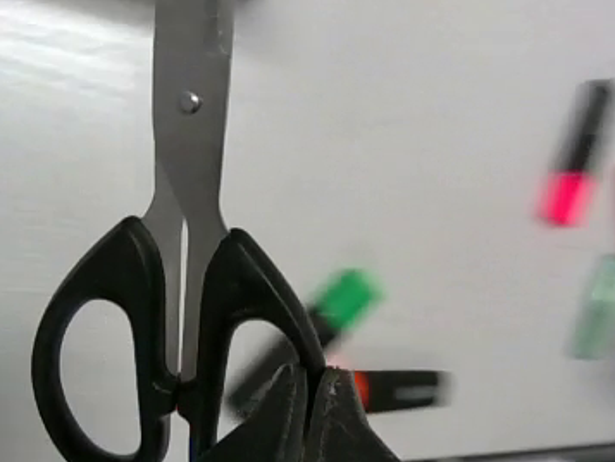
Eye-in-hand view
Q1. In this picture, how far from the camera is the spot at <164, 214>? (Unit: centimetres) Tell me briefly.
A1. Measured from the camera, the spot at <164, 214> is 14.7 centimetres away.

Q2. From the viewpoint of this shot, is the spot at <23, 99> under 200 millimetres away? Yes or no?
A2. no

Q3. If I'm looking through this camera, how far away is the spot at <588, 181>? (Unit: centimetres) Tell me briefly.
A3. Relative to the camera, the spot at <588, 181> sits at a depth of 48.1 centimetres.

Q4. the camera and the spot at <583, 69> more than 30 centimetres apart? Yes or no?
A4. yes

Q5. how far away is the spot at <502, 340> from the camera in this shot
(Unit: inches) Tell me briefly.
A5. Relative to the camera, the spot at <502, 340> sits at a depth of 18.1 inches.

